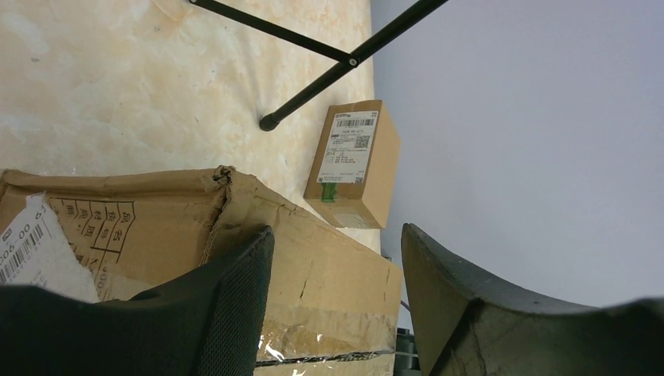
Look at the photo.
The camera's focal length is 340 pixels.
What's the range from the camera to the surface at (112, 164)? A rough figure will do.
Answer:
~26 cm
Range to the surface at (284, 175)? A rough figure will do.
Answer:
~47 cm
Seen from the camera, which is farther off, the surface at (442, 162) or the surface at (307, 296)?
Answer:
the surface at (442, 162)
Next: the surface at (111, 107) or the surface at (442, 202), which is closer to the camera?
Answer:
the surface at (111, 107)
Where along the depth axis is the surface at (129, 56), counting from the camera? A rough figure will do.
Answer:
~27 cm
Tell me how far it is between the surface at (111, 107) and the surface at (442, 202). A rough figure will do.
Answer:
~70 cm
